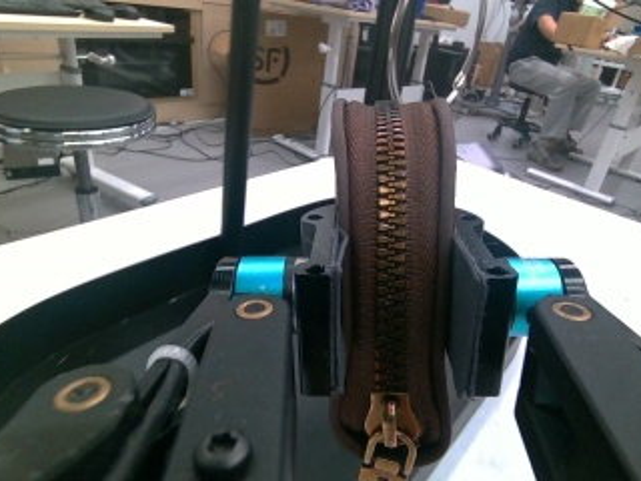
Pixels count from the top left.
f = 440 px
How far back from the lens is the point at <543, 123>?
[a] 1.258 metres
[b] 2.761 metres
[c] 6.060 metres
b
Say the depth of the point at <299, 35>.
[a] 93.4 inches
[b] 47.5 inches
a
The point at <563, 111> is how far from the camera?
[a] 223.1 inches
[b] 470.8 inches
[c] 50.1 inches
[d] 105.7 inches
d
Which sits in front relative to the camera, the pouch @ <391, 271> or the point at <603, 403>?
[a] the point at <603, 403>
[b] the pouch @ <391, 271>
a
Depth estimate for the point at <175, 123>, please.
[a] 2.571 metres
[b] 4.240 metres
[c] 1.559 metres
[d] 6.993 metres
a
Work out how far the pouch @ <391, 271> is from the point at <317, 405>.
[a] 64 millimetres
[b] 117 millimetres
b
